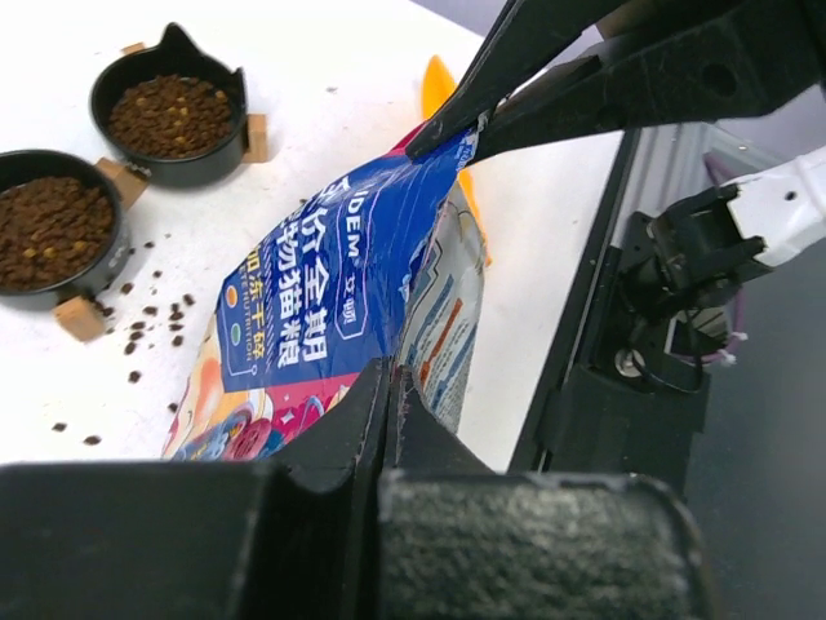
1. Distance between end-effector fingertips and the bag at (328, 265), in inches? Return JSON.
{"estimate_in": 2.4}
